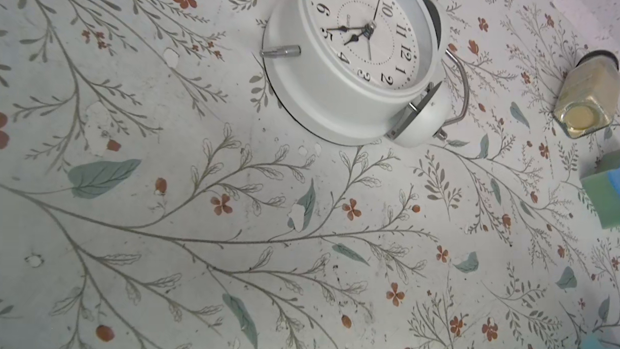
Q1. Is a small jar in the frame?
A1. Yes

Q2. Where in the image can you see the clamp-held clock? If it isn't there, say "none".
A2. none

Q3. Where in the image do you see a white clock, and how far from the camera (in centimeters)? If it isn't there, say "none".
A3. (358, 44), 22 cm

